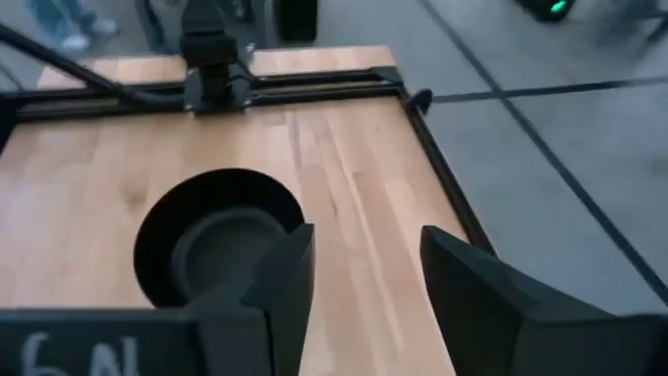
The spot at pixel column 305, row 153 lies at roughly 0.604 meters from the camera.
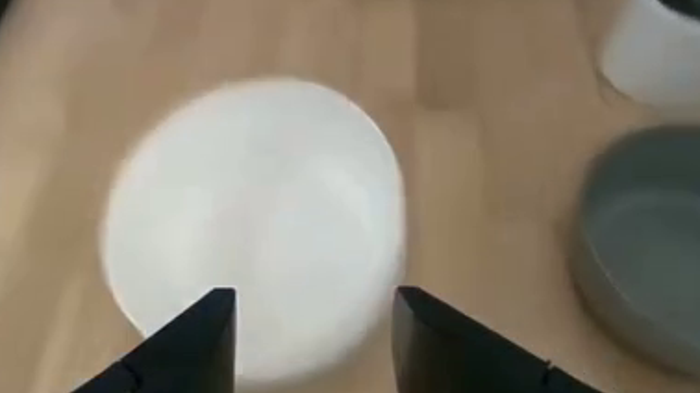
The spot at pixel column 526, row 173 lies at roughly 0.447 meters from the camera.
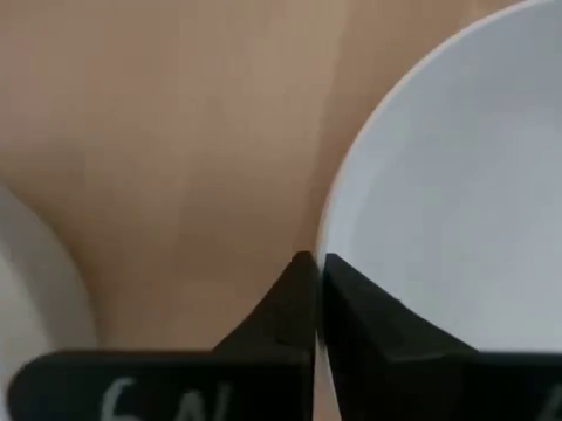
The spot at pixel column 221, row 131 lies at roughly 0.152 meters from the camera.
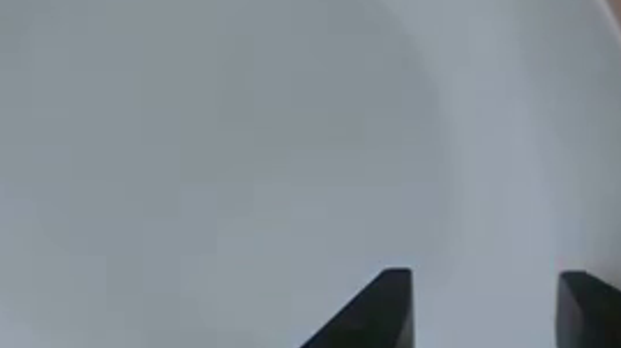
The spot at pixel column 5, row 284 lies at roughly 0.156 meters from the camera.
